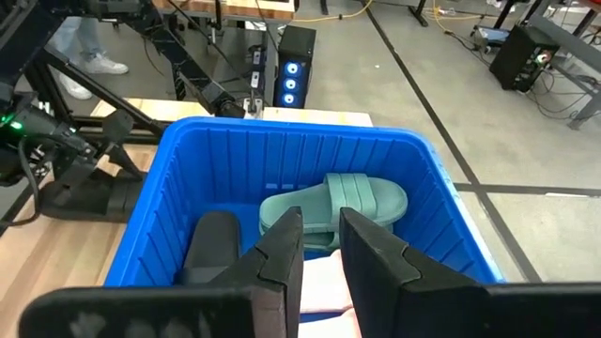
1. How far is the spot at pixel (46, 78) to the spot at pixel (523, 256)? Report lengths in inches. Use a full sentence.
The distance of the spot at pixel (46, 78) from the spot at pixel (523, 256) is about 81.6 inches.
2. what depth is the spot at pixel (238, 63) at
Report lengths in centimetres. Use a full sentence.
Along the camera's viewing axis, the spot at pixel (238, 63) is 219.1 centimetres out.
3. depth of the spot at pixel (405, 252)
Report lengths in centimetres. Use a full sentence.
From where the picture was taken, the spot at pixel (405, 252) is about 7.1 centimetres away.
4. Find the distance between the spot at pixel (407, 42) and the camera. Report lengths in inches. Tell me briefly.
The spot at pixel (407, 42) sits 141.4 inches from the camera.
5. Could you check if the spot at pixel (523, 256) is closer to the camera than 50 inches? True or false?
false
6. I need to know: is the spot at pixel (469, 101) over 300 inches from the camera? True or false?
false
